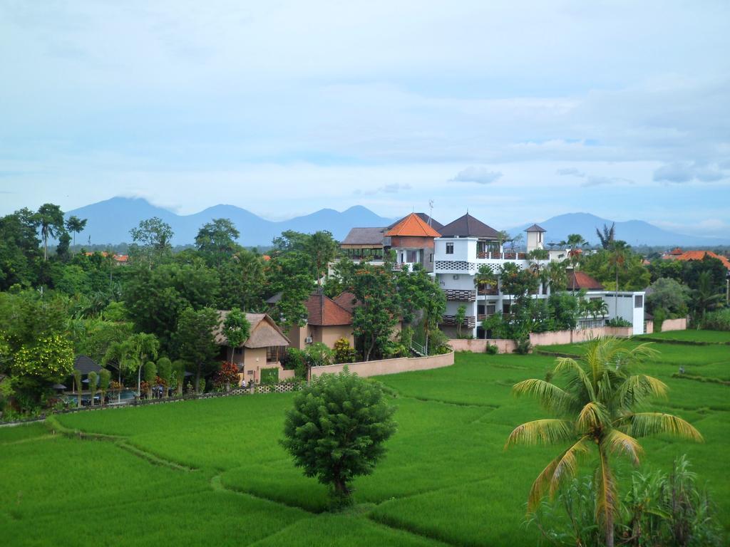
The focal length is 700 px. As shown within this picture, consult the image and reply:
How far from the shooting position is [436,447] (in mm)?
24953

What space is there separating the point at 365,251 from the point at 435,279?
9.07 m

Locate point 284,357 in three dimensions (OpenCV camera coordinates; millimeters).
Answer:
(-4557, 4717, 39688)

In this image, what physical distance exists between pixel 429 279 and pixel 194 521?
98.8 feet

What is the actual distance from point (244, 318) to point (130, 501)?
1716cm

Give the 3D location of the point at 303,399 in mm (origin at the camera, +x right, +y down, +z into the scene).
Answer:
(-1695, 3459, 19375)

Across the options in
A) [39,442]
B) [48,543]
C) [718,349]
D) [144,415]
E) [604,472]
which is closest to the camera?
[604,472]

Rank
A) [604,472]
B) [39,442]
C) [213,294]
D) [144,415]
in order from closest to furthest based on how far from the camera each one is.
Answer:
[604,472] → [39,442] → [144,415] → [213,294]

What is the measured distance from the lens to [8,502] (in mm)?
18594

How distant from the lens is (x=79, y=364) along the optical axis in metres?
31.8

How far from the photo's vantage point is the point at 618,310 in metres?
63.3

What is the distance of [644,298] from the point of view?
65750mm

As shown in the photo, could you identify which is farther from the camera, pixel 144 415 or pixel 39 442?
pixel 144 415

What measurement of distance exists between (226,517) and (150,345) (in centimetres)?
1687

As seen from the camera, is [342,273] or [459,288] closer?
[342,273]

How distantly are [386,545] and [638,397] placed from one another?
22.1 feet

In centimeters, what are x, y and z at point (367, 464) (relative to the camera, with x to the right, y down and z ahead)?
(7, 513, 1889)

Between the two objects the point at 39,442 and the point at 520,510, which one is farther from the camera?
the point at 39,442

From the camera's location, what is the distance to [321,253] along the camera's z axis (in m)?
48.8

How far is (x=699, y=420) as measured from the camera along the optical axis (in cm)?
2877

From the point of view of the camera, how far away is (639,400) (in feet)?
45.5

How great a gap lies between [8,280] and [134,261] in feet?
57.7

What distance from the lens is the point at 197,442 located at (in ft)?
83.0
